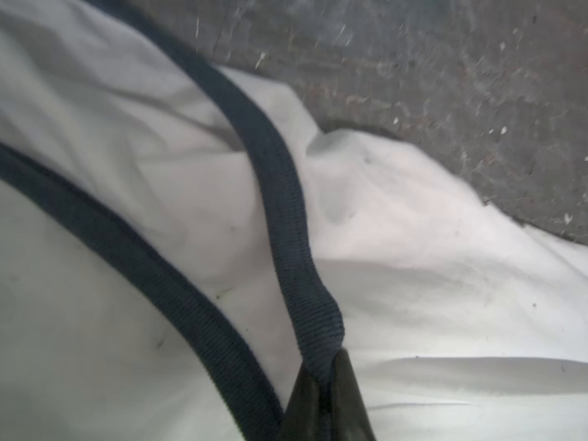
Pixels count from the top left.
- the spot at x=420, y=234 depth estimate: 161 millimeters.
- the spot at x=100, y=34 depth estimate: 125 millimeters.
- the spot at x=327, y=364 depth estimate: 86 millimeters.
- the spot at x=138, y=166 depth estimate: 124 millimeters.
